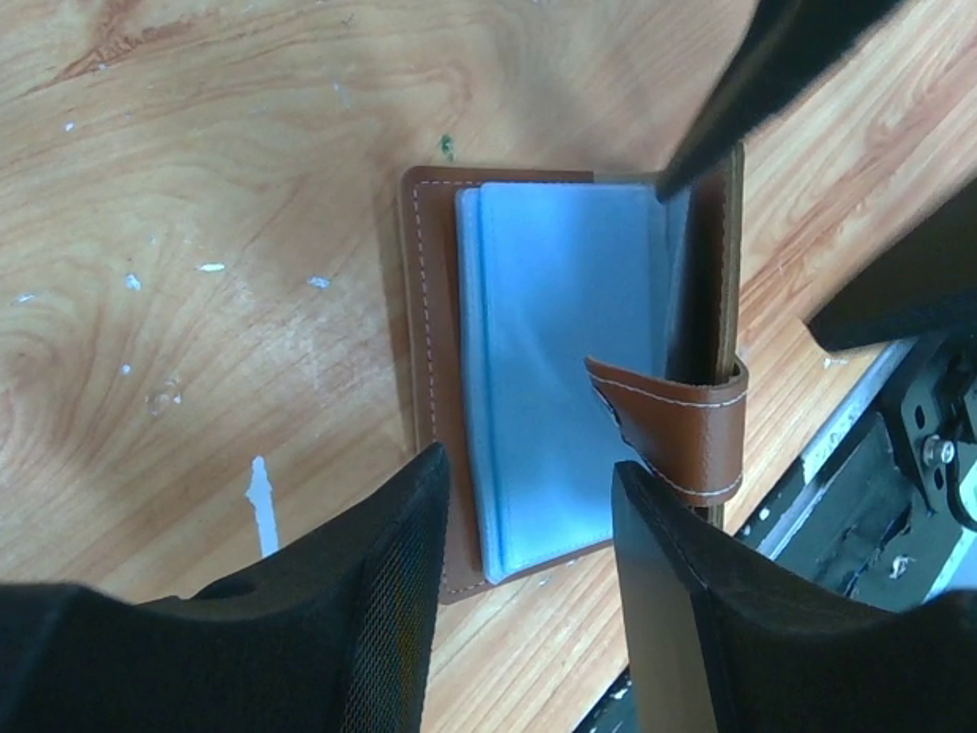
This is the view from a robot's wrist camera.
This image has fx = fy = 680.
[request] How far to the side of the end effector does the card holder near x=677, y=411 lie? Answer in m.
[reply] 0.026 m right
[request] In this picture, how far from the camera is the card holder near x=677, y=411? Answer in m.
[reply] 0.118 m
